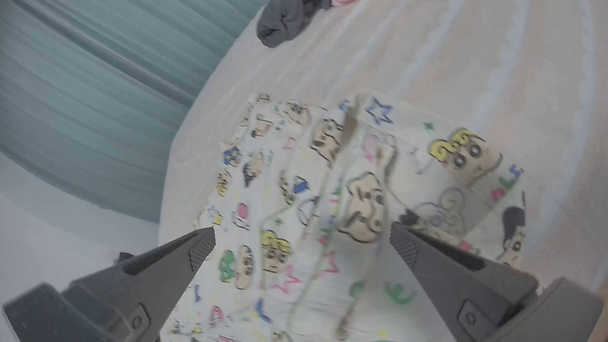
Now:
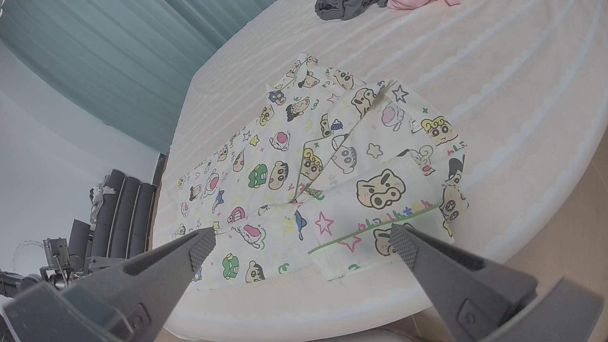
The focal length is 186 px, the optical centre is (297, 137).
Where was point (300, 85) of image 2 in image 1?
[254, 134]
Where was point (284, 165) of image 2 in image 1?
[250, 252]
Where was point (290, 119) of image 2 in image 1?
[247, 184]
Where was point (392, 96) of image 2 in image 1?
[369, 118]
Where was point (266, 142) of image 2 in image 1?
[228, 219]
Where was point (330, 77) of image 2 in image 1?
[282, 115]
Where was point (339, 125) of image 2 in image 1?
[304, 185]
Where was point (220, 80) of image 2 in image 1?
[190, 144]
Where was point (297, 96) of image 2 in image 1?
[251, 150]
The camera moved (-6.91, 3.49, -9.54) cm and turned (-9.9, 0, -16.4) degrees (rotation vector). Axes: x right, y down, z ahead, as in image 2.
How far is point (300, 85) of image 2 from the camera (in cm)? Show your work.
In image 1: (254, 134)
Lens distortion: small
Without the rotation = (254, 134) rotated by (9.9, 0, 16.4) degrees = (260, 89)
Disparity in x = 260 - 300 = -40 px
Pixels from centre = 260 - 297 = -37 px
Depth = (focal length * move right - pixels from centre * move ahead) / disparity = (186 * (-6.91) - (-37) * (-9.54)) / (-40) = (-1285.26 - 352.98) / (-40) = -1638.24 / (-40) = 41.0 cm
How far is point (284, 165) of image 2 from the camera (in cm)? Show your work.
In image 1: (250, 252)
Lens distortion: too large to triangulate
Estimated depth ≈ 32.2 cm
